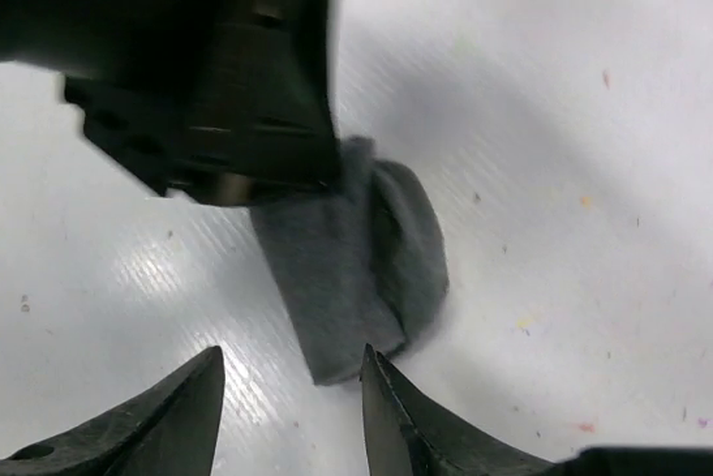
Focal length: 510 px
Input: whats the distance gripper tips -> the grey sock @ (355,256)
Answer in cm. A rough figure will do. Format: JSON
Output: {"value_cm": 7}
